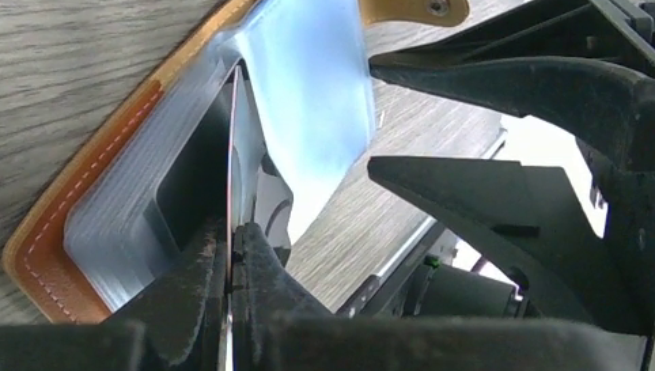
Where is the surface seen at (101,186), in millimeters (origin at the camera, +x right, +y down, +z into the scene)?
(-51, 0, 127)

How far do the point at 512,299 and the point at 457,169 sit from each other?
17.0 centimetres

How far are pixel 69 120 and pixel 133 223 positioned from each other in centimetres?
2.7

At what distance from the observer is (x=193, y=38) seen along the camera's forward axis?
149 mm

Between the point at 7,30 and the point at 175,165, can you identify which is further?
the point at 175,165

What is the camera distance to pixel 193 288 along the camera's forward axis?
9.5 centimetres

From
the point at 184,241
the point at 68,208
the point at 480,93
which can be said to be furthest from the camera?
the point at 480,93

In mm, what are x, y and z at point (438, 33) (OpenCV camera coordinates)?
(62, -88, 347)

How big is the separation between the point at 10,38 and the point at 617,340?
0.167 meters

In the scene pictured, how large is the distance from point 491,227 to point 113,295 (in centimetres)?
13.5

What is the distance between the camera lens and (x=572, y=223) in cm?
21.7

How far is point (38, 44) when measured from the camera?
0.356 ft

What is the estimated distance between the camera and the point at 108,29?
0.124 m

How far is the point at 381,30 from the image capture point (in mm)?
271

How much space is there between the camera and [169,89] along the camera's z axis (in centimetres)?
14.3

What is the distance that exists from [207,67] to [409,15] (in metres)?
0.111

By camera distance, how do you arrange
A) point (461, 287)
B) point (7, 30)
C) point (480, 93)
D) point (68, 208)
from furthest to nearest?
1. point (461, 287)
2. point (480, 93)
3. point (68, 208)
4. point (7, 30)

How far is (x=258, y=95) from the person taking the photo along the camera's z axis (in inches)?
6.75

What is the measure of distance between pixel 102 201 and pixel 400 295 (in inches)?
11.12

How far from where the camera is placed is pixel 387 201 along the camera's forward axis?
346 mm

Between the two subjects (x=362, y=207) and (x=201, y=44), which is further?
(x=362, y=207)

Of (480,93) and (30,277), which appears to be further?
(480,93)

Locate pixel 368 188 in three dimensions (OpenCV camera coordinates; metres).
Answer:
(0.020, 0.001, 0.308)
